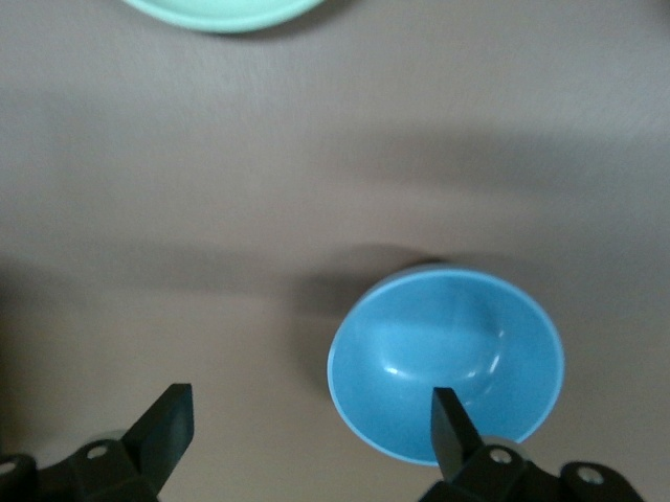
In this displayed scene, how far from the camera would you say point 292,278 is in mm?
283

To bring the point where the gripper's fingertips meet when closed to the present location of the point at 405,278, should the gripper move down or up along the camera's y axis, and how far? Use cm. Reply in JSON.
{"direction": "up", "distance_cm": 4.9}

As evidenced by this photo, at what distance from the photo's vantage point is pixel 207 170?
10.28 inches

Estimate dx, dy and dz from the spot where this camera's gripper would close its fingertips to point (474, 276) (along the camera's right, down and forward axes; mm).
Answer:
(86, -51, 61)

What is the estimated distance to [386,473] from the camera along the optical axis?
336mm

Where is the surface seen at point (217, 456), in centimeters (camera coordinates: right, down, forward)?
(-10.2, 17.0, 34.1)

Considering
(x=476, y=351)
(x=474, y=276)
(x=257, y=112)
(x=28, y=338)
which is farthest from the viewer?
(x=28, y=338)

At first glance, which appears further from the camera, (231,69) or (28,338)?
(28,338)

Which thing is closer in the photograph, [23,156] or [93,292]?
[23,156]

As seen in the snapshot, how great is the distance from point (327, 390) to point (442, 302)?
11.4 cm

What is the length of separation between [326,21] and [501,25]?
99 millimetres

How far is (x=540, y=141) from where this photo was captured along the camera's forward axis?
0.24 meters

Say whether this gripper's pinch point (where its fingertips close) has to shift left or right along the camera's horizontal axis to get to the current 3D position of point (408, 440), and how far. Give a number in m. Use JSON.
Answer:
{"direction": "right", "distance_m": 0.057}

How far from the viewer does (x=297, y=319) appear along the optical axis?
11.53 inches

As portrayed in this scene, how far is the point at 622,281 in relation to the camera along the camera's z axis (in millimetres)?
269

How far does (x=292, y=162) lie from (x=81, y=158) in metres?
0.14

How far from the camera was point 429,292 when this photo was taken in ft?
0.90

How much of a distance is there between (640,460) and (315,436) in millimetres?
254

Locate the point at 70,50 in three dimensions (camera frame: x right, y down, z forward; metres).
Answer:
(-0.161, -0.123, 0.242)

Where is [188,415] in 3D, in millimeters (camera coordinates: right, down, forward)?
(-55, 59, 148)

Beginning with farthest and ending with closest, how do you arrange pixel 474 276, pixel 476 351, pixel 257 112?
pixel 476 351 > pixel 257 112 > pixel 474 276

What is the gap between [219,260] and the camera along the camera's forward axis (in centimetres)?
28.1

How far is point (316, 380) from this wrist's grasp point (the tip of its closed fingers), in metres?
0.15

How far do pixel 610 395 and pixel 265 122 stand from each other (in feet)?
1.03

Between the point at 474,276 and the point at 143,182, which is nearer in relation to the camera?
the point at 474,276

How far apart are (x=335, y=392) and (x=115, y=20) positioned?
25.5cm

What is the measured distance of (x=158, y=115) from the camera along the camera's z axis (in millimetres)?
252
